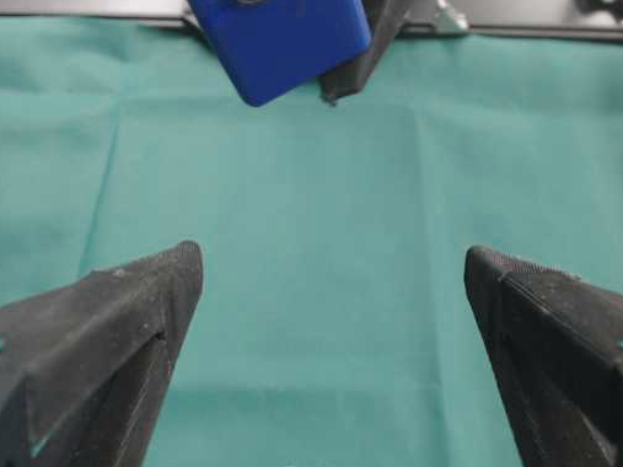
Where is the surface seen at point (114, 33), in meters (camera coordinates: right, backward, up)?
(-0.170, -0.677, 0.173)

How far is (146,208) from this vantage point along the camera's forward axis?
566 millimetres

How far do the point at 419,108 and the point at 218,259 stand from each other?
220 mm

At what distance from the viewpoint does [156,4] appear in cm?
72.4

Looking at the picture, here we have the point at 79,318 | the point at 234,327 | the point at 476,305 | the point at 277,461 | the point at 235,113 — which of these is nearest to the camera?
the point at 79,318

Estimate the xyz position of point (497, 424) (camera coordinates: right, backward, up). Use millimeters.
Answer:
(111, -467, -115)

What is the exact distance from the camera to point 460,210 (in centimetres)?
57.4

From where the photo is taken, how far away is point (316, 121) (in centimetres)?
62.7

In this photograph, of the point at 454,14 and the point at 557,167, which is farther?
the point at 454,14

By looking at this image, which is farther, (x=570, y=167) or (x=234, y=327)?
(x=570, y=167)

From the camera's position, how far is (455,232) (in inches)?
22.09

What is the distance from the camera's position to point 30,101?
63.1 cm

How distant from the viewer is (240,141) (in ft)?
2.001

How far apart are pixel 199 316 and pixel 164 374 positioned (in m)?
0.370

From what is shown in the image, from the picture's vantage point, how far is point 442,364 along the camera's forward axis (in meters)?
0.493

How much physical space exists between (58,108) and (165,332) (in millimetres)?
528

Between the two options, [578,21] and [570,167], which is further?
[578,21]

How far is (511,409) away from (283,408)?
0.344 meters

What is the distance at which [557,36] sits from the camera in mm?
697

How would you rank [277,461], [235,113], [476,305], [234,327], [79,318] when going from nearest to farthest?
[79,318], [476,305], [277,461], [234,327], [235,113]

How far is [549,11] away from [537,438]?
68.3 centimetres

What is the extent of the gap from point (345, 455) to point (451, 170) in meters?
0.246

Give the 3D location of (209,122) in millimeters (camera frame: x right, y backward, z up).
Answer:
(-81, -623, 89)
